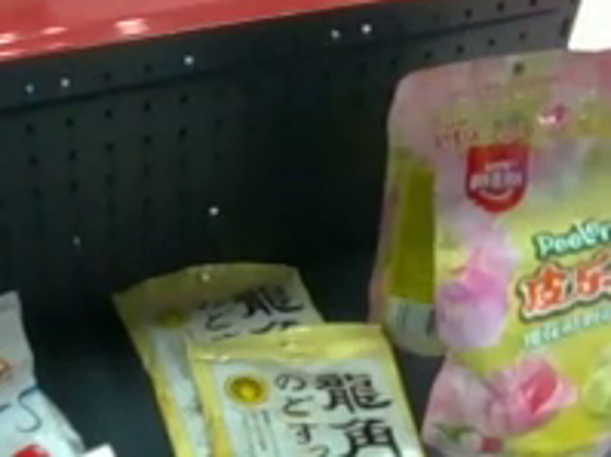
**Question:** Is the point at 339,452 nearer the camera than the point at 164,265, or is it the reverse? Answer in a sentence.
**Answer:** Out of the point at 339,452 and the point at 164,265, closest to the camera is the point at 339,452.

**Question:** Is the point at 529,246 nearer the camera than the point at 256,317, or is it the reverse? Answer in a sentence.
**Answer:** Out of the point at 529,246 and the point at 256,317, closest to the camera is the point at 529,246.

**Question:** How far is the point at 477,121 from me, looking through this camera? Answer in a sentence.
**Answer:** The estimated depth of the point at 477,121 from the camera is 60.7 cm.

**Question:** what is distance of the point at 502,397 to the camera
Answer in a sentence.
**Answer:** From where the picture was taken, the point at 502,397 is about 58.5 cm away.

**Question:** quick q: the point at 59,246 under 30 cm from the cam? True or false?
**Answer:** False

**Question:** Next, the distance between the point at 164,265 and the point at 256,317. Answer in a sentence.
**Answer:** The real-world distance between the point at 164,265 and the point at 256,317 is approximately 7.8 cm.

